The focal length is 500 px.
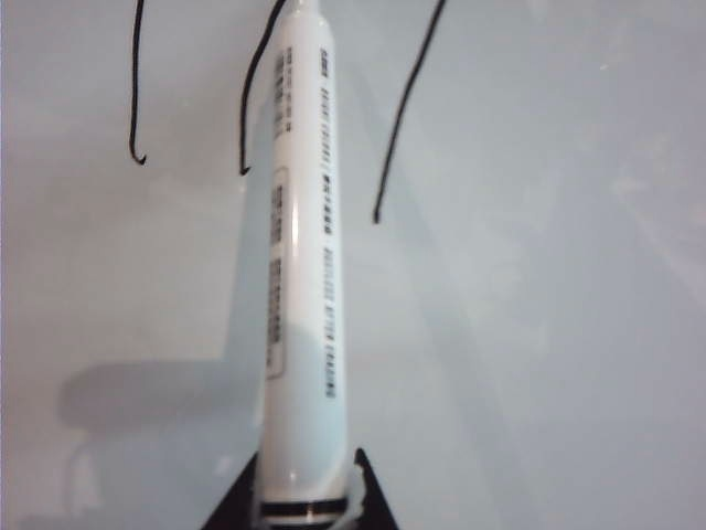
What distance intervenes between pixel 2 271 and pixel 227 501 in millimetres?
197

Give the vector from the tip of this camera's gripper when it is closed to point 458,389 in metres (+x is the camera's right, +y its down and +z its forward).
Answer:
(0.048, 0.013, 0.104)

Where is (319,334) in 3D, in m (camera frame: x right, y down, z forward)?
(-0.007, 0.013, 0.093)

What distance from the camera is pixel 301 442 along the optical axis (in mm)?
84

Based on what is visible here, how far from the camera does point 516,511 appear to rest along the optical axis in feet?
0.70

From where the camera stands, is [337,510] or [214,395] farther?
[214,395]

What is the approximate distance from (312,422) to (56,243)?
172 millimetres

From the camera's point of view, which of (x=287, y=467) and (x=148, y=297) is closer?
(x=287, y=467)

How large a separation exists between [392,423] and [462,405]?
1.20 inches

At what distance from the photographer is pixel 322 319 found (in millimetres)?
95

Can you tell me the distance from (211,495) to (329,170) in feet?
0.70

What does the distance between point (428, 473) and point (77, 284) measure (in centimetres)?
17.0

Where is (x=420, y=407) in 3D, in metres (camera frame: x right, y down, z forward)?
(0.025, 0.059, 0.204)

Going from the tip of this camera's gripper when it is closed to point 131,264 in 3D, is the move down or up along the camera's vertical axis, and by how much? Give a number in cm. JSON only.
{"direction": "up", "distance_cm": 3.7}

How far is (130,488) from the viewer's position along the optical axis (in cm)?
26.6

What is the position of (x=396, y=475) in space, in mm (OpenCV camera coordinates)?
(16, 93, 221)

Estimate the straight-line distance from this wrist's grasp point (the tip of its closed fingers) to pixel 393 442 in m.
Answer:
0.13

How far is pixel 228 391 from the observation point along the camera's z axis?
222 mm

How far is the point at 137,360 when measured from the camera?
227 mm

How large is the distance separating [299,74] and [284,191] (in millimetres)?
30

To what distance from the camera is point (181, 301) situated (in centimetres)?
20.6

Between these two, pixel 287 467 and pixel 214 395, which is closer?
pixel 287 467

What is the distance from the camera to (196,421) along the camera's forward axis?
0.23 m

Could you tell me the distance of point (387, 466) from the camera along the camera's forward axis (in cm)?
21.9

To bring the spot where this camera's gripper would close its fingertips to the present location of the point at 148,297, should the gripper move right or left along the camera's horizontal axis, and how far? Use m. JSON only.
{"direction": "left", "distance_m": 0.079}
